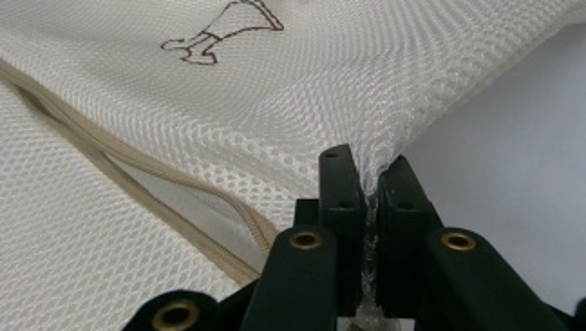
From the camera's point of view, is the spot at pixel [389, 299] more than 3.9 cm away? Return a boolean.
True

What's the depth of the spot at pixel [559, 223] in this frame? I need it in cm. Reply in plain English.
Relative to the camera, the spot at pixel [559, 223] sits at a depth of 17.0 cm.

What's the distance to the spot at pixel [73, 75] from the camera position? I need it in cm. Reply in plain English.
Relative to the camera, the spot at pixel [73, 75] sits at a depth of 20.8 cm.

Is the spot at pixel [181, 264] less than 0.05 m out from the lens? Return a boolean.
False

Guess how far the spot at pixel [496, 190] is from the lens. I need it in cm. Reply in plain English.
The camera sees the spot at pixel [496, 190] at a depth of 18.6 cm.

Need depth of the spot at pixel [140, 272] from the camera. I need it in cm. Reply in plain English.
The spot at pixel [140, 272] has a depth from the camera of 13.7 cm.

